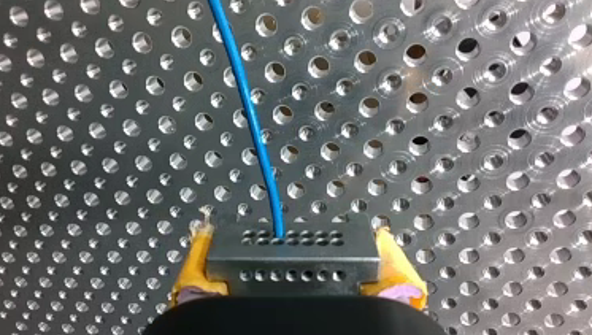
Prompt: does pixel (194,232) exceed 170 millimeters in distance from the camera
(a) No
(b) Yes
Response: b

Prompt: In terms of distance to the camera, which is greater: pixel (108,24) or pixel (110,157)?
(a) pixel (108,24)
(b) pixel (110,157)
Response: b

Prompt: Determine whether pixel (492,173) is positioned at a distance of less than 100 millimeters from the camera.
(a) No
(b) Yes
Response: a

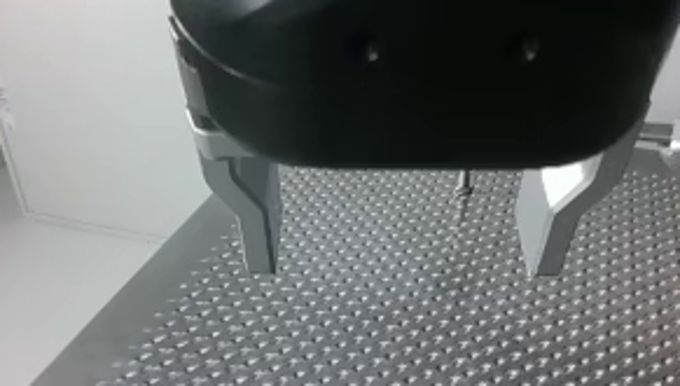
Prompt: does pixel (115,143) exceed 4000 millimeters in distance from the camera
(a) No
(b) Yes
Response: a

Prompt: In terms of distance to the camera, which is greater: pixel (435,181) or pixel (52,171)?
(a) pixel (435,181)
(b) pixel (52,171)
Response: b

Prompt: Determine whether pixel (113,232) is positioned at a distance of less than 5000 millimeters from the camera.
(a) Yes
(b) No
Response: a

